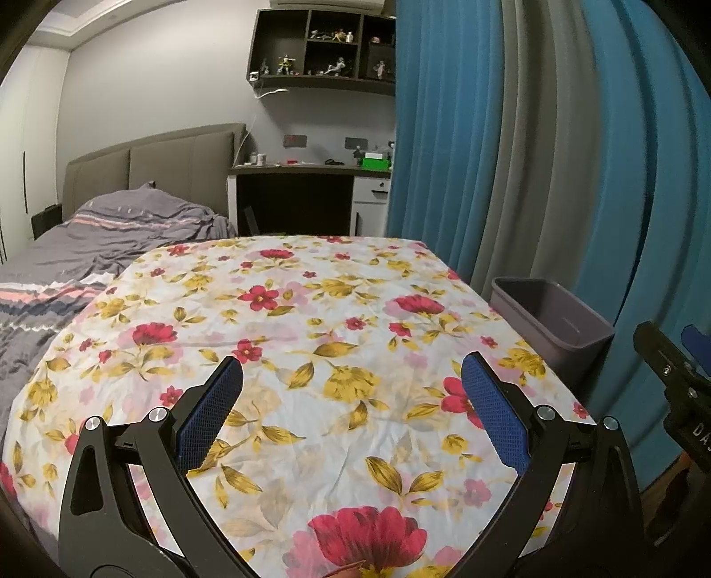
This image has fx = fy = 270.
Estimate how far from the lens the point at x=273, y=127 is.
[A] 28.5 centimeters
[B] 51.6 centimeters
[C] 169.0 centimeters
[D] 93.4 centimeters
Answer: [C]
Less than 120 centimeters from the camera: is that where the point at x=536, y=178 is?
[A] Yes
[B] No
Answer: [A]
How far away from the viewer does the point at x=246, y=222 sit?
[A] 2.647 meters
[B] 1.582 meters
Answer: [B]
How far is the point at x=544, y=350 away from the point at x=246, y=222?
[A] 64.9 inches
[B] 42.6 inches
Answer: [A]
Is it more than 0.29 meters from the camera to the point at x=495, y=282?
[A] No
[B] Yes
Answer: [B]
